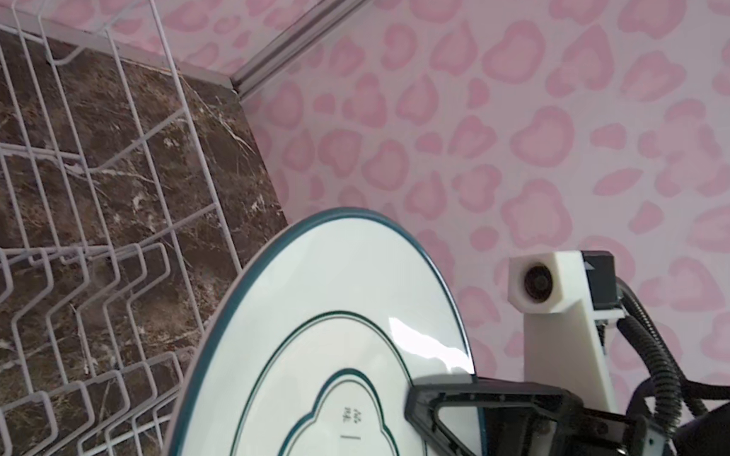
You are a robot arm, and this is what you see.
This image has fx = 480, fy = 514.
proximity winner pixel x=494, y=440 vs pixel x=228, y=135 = pixel x=494, y=440
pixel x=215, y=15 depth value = 62.5 cm
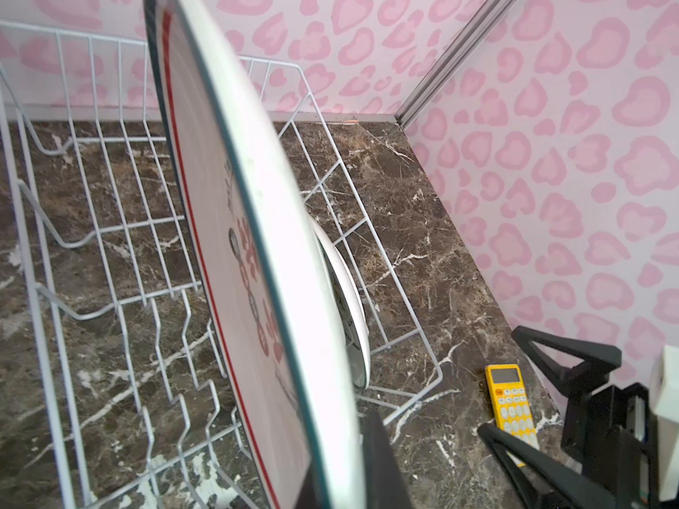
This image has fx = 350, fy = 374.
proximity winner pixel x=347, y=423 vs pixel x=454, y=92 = pixel x=347, y=423
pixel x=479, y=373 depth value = 59.6 cm
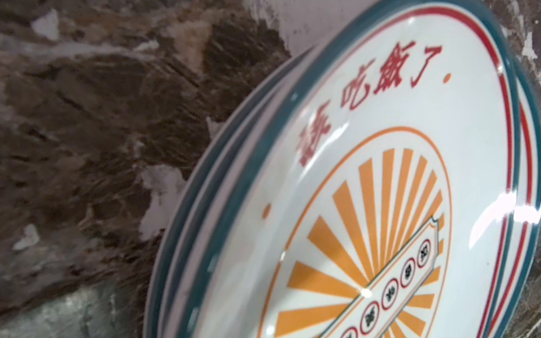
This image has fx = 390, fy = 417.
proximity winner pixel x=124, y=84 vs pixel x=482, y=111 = pixel x=124, y=84
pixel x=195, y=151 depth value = 13.3 cm
